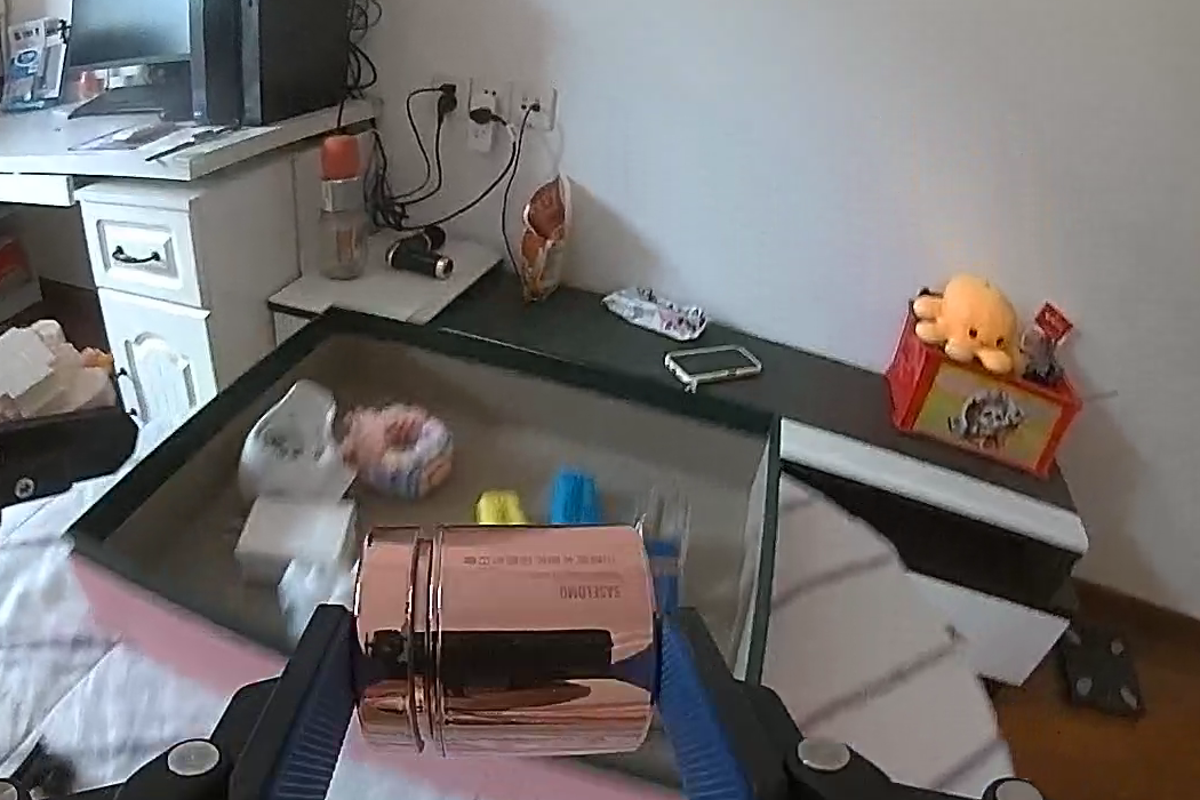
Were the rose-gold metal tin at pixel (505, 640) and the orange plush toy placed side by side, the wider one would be the orange plush toy.
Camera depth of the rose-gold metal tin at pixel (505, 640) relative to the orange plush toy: closer.
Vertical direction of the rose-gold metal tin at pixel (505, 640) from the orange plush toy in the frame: down
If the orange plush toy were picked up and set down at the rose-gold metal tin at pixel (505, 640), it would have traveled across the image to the left.
